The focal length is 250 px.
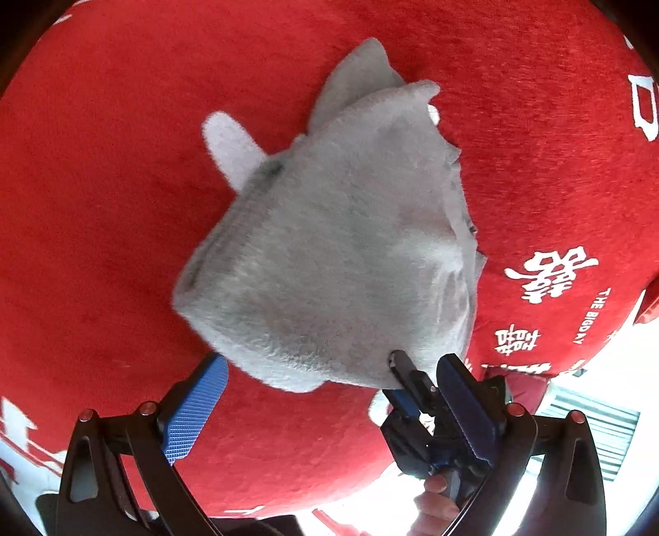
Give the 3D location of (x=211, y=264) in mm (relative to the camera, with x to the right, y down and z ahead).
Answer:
(-49, -7, 96)

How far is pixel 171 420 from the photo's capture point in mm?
61

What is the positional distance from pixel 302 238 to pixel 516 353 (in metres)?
0.878

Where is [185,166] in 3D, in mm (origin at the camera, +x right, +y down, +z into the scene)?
(-65, -51, 92)

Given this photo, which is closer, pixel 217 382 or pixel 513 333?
pixel 217 382

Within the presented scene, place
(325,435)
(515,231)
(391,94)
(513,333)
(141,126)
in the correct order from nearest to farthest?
(141,126), (391,94), (325,435), (515,231), (513,333)

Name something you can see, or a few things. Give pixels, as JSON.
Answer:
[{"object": "red cloth", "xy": [103, 205]}]

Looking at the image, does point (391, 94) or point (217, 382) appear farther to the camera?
point (391, 94)

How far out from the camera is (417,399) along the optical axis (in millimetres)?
181

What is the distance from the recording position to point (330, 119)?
12.8 cm

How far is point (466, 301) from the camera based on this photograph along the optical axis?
32.5 cm

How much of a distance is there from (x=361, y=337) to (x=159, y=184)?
14.6 cm

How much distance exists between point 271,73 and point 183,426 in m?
0.180

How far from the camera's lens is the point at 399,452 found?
20.6 cm

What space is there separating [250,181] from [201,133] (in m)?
0.036

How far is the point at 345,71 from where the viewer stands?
137mm

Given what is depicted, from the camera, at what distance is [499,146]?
0.219 meters

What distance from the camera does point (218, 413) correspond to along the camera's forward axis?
120mm
